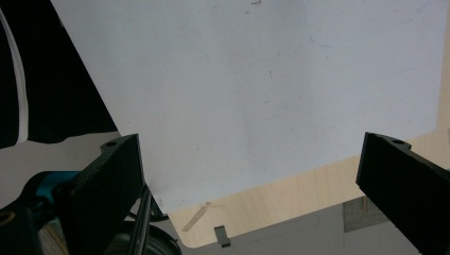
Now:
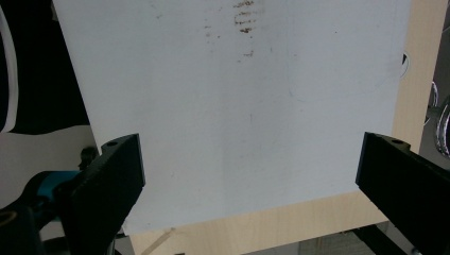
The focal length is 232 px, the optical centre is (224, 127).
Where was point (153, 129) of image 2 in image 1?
[169, 103]
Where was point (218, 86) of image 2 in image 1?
[228, 45]
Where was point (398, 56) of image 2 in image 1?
out of view
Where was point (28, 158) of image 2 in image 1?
[72, 158]
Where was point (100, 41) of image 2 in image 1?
[97, 19]
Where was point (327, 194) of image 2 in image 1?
hidden
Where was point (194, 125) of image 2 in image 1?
[211, 93]
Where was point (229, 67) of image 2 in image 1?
[238, 21]
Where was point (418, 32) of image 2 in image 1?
out of view
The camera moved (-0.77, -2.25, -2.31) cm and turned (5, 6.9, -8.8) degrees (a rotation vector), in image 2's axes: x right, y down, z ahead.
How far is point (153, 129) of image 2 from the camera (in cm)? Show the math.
Match in image 1: (169, 103)
Lens distortion: small
Corrected for the turn = (169, 103) rotated by (-5, -6.9, 8.8) degrees = (142, 112)
Shift in y = 112 - 129 = -17 px
Pixels from centre = 112 - 127 = -15 px
Depth = (focal length × move down - pixels from centre × move ahead) / shift = (232 × (-2.25) - (-15) × (-2.31)) / (-17) = (-522 - 34.65) / (-17) = -556.65 / (-17) = 32.7 cm
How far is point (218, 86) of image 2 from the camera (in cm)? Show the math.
Match in image 1: (228, 45)
Lens distortion: small
Corrected for the turn = (228, 45) rotated by (-5, -6.9, 8.8) degrees = (211, 66)
Shift in y = 66 - 86 = -20 px
Pixels from centre = 66 - 127 = -61 px
Depth = (focal length × move down - pixels from centre × move ahead) / shift = (232 × (-2.25) - (-61) × (-2.31)) / (-20) = (-522 - 140.91) / (-20) = -662.91 / (-20) = 33.1 cm
